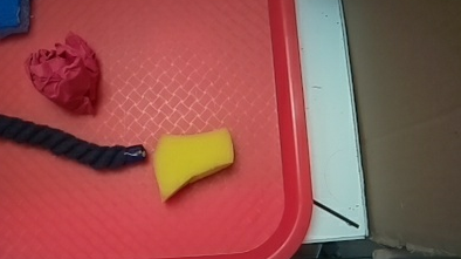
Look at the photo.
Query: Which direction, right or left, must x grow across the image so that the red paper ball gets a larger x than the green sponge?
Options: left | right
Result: left
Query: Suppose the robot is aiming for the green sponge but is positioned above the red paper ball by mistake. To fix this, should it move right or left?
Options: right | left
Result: right
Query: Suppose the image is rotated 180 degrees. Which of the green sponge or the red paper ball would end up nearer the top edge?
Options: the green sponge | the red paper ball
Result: the green sponge
